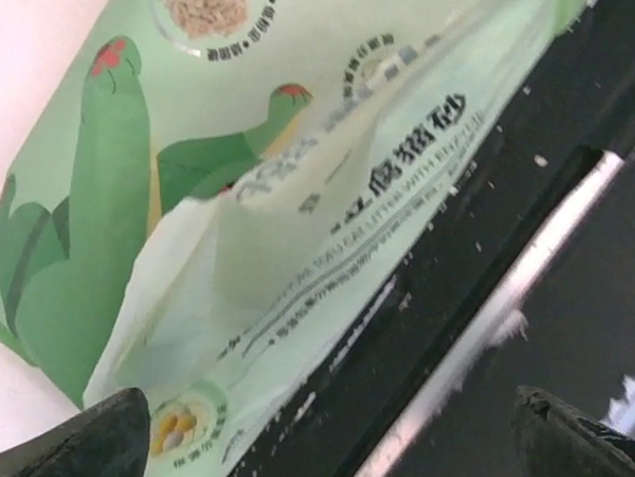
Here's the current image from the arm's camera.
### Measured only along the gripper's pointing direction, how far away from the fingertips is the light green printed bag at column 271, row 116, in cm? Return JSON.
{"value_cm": 13.9}

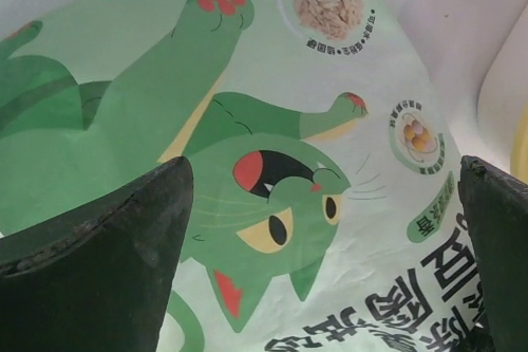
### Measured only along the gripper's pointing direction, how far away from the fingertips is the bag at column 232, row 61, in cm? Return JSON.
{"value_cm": 6.5}

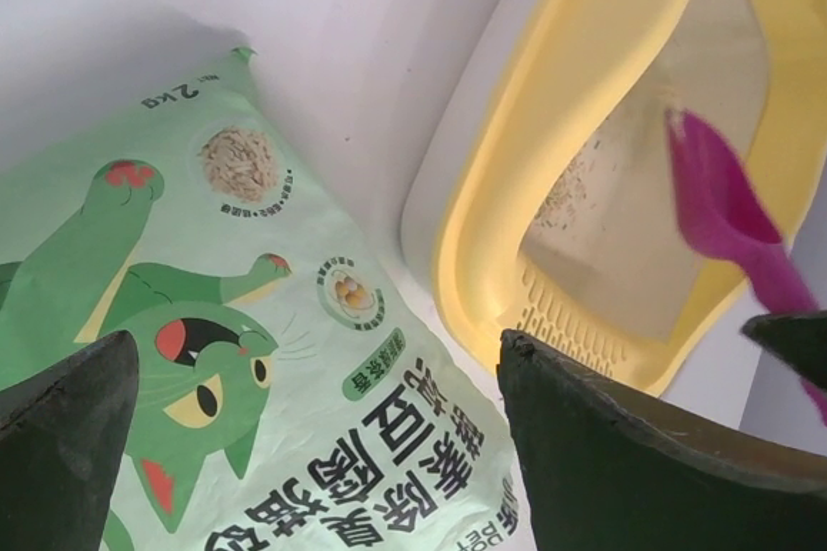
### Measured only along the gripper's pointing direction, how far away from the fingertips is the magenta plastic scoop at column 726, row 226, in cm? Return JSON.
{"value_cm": 19.1}

